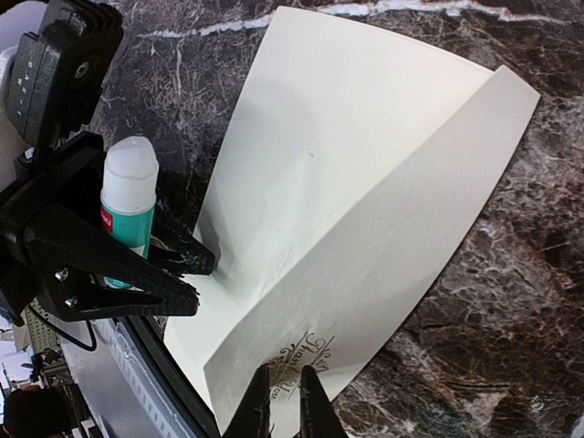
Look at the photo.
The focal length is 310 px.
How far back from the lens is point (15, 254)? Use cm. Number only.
9.4
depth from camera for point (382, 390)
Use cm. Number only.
10.2
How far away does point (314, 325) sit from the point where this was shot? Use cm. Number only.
11.4
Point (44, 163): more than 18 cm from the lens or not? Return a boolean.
False
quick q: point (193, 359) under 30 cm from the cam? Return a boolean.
True
